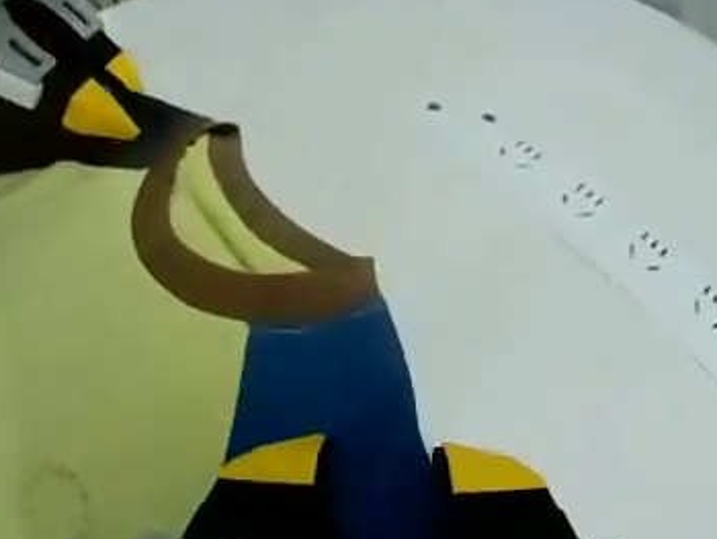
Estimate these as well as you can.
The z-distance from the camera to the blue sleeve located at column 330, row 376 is 13.4cm.
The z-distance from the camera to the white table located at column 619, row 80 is 28.2cm.
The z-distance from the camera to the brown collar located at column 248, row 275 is 15.9cm.
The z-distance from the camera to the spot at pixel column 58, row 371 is 13.2cm.
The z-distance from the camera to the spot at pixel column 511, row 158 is 21.1cm.
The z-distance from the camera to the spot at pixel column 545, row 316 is 15.2cm.
